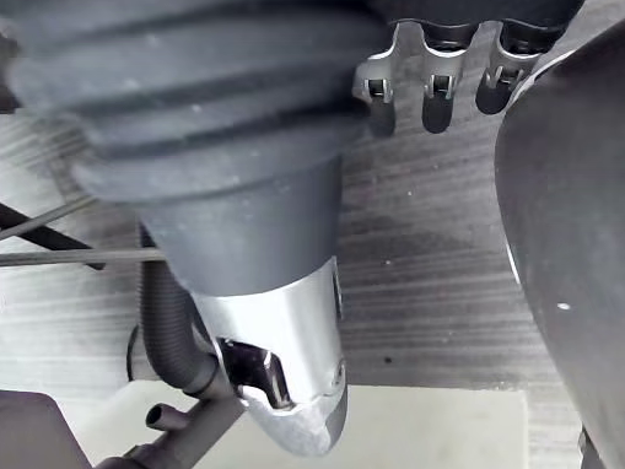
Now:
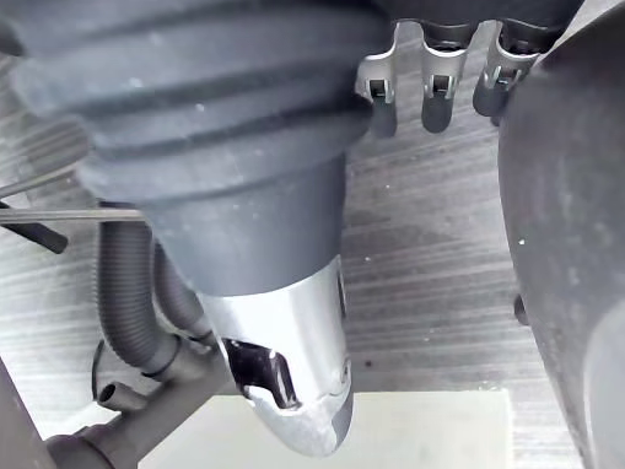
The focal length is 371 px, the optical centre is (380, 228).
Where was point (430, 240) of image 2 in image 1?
[450, 246]
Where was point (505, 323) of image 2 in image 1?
[523, 329]
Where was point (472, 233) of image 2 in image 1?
[492, 242]
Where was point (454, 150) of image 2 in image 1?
[477, 159]
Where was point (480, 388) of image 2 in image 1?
[497, 388]
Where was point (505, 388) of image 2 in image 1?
[521, 389]
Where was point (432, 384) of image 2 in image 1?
[450, 382]
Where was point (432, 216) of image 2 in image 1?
[454, 224]
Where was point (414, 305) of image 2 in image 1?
[434, 307]
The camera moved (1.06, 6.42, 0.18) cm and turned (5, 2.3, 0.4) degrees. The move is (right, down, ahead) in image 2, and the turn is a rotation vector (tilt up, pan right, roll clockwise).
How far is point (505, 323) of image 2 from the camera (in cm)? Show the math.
In image 1: (523, 329)
Lens distortion: small
Corrected for the turn = (523, 329) rotated by (-5, -2.3, -0.4) degrees = (511, 362)
Disparity in y = 362 - 323 = 39 px
Pixels from centre = 362 - 228 = 134 px
Depth = (focal length * move down - pixels from centre * move ahead) / disparity = (371 * 6.42 - 134 * 0.18) / 39 = (2381.82 - 24.12) / 39 = 2357.7 / 39 = 60.5 cm
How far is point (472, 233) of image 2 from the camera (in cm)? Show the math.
In image 1: (492, 242)
Lens distortion: small
Corrected for the turn = (492, 242) rotated by (-5, -2.3, -0.4) degrees = (477, 274)
Disparity in y = 274 - 233 = 41 px
Pixels from centre = 274 - 228 = 46 px
Depth = (focal length * move down - pixels from centre * move ahead) / disparity = (371 * 6.42 - 46 * 0.18) / 41 = (2381.82 - 8.28) / 41 = 2373.54 / 41 = 57.9 cm
